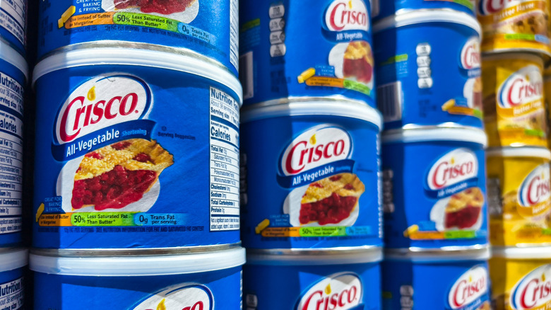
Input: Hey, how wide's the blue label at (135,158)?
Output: 9.1 cm
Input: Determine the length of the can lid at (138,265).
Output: 9.5 cm
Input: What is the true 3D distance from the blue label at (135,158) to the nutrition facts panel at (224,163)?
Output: 5.0 cm
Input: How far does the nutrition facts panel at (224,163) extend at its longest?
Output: 6.7 cm
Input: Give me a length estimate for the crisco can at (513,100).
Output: 7.1 cm
